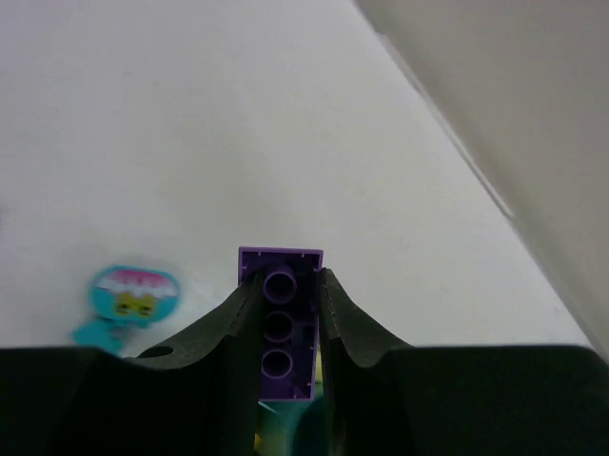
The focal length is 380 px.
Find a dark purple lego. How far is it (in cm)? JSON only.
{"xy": [290, 268], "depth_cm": 14.5}
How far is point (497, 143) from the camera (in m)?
0.52
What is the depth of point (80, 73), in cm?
32.8
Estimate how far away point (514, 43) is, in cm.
43.2
